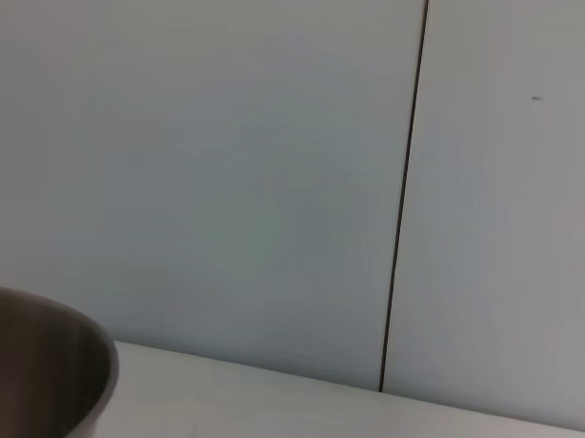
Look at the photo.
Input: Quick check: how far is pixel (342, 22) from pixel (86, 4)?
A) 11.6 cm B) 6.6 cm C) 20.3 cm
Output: C) 20.3 cm
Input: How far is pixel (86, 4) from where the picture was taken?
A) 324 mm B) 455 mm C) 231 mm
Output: B) 455 mm
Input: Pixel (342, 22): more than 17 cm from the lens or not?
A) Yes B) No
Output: A) Yes
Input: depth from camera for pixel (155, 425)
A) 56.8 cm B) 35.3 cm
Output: B) 35.3 cm
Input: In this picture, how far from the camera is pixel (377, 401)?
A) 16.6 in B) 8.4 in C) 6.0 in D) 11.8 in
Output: A) 16.6 in
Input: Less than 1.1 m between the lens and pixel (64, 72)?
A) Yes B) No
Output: A) Yes
